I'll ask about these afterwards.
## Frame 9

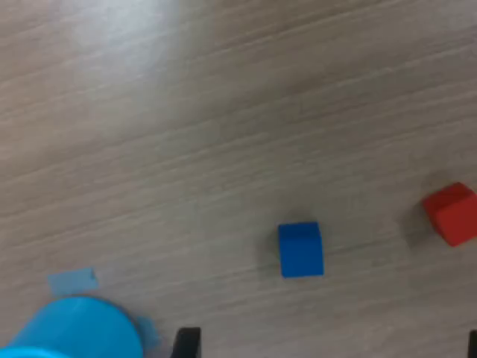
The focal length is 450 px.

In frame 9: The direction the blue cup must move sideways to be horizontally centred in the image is right.
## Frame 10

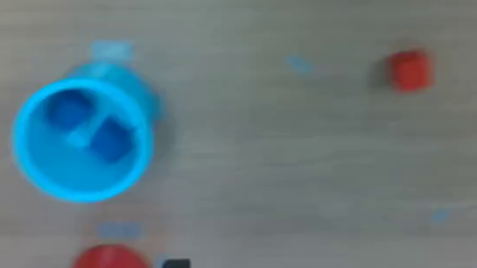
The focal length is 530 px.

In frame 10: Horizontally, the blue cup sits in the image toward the left.
